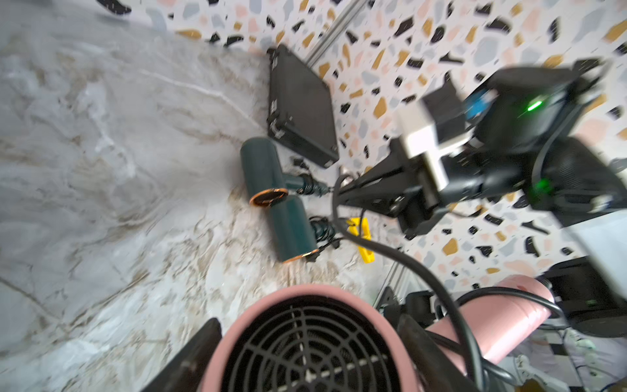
**Is point 382,94 or point 192,45 the nearer one?**
Point 192,45 is in front.

**Who's farther from the camera here, point 310,224 or point 326,114?**
I'd go with point 326,114.

**distance from camera to point 176,94 (cm)?**
Somewhere near 39.3 cm.

**How far is point 382,94 away from point 326,114 (cm)?**
I'd say 22.4 cm.

**depth of point 62,157
[cm]**
The camera is 26.1 cm from point 62,157.

**Could you tell me how far apart point 62,157 and point 310,224 really are (cm)?**
My estimate is 34.6 cm.

**Tell me the distance from the viewpoint to point 364,137. [cm]**
About 78.6 cm from the camera.

